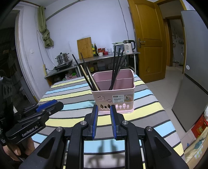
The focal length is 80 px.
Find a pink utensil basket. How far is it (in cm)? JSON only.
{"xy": [114, 98], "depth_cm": 26.6}
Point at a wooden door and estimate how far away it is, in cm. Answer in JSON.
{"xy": [149, 39], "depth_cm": 116.3}
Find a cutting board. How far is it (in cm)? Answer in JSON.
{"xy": [83, 47], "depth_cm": 149.6}
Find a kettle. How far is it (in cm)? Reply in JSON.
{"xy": [129, 46], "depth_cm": 116.5}
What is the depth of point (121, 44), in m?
1.33
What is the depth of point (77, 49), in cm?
155.0
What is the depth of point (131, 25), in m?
1.31
